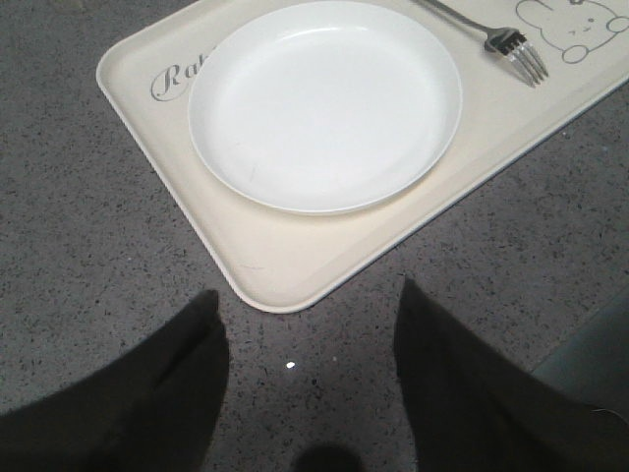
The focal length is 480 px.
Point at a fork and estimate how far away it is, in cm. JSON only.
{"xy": [505, 41], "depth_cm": 34.1}
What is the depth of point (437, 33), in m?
0.367
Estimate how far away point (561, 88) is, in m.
0.330
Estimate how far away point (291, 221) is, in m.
0.301
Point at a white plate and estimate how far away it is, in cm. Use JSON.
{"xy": [324, 107], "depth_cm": 34.0}
